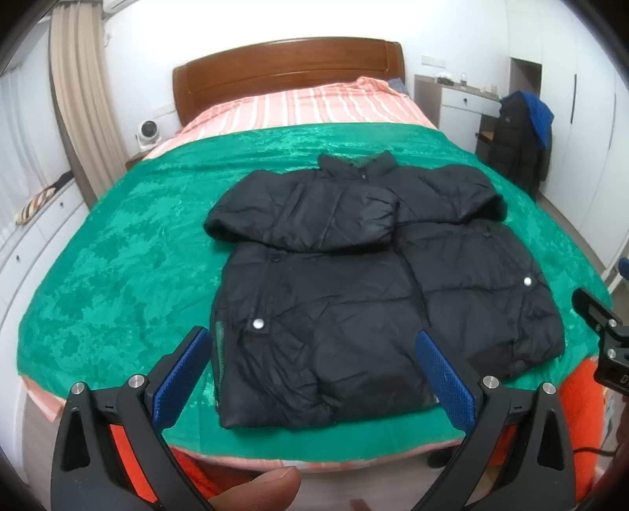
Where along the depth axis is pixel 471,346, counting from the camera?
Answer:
22.0cm
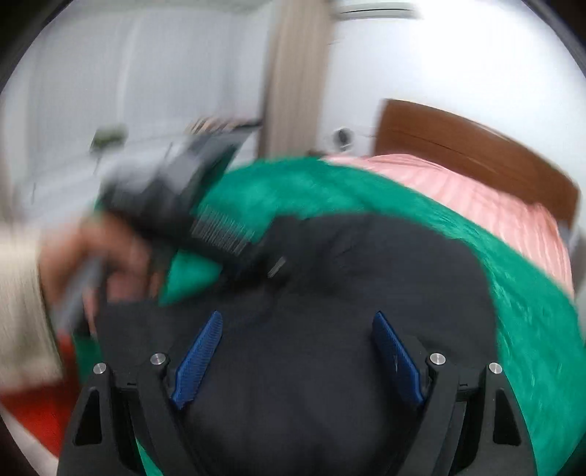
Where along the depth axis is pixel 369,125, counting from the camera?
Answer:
182.4cm
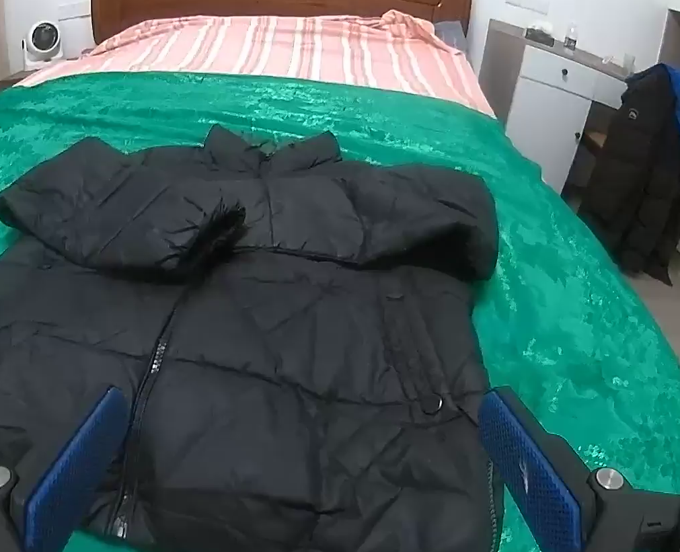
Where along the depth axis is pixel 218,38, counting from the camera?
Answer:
142.8cm
